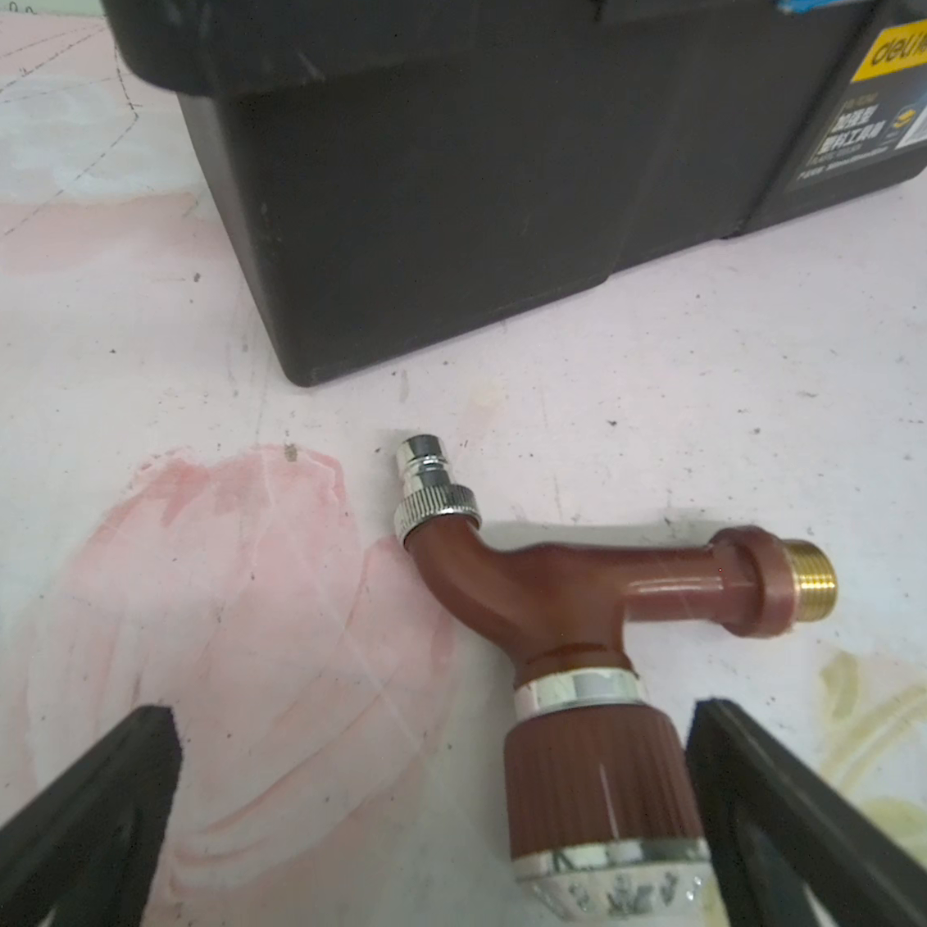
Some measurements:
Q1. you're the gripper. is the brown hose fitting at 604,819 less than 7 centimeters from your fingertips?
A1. yes

